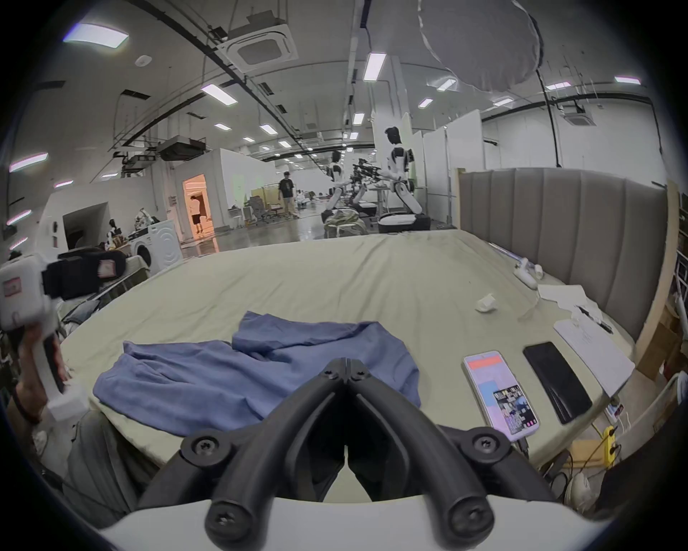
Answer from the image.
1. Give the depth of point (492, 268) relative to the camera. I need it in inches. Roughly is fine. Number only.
22
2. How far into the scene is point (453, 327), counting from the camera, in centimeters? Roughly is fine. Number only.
34
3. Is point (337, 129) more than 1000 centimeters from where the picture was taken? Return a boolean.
False
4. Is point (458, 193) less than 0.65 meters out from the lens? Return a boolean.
False
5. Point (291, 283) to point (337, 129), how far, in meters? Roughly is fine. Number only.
8.92
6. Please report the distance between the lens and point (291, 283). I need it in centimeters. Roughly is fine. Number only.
61
